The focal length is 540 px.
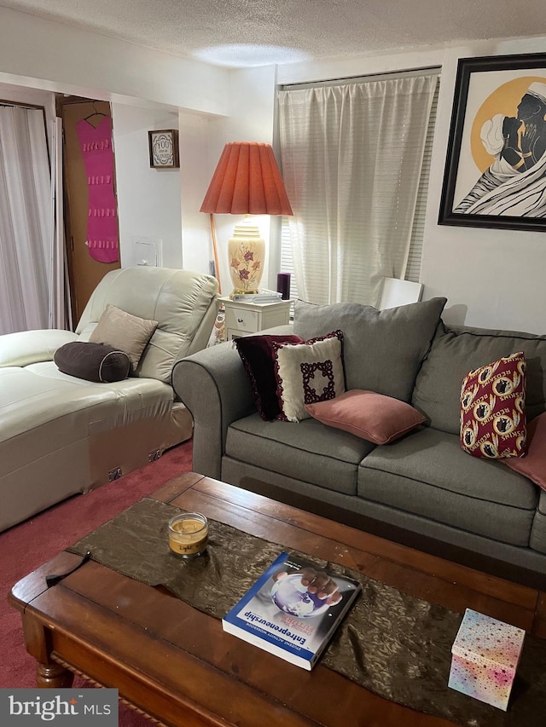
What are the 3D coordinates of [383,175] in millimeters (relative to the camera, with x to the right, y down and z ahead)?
(649, -1108, 3166)

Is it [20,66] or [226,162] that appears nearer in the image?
[20,66]

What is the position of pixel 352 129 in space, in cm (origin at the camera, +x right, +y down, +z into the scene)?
(47, -139, 320)

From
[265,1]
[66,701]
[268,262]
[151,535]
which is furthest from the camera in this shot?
[268,262]

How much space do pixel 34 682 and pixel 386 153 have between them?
2.98 m

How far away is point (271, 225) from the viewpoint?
3.66m

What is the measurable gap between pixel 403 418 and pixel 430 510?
0.41 metres

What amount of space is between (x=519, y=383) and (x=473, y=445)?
29 cm

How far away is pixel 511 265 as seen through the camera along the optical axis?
276 centimetres

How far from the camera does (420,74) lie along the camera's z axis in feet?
9.69

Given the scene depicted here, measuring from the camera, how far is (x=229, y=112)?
11.9ft

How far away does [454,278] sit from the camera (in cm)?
294

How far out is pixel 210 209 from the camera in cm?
329

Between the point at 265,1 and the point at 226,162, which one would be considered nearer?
the point at 265,1

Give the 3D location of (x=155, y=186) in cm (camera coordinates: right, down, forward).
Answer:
(-81, -123, 373)

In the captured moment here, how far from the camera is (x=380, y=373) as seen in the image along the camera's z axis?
8.35 feet

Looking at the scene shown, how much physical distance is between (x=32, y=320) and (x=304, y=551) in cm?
377

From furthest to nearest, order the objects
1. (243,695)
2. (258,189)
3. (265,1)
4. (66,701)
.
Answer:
(258,189)
(265,1)
(66,701)
(243,695)

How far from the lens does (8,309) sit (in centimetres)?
437

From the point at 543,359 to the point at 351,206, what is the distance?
1550 millimetres

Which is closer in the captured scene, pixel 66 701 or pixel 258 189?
pixel 66 701

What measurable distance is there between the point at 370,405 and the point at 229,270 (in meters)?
1.76

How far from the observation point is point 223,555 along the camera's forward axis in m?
1.51
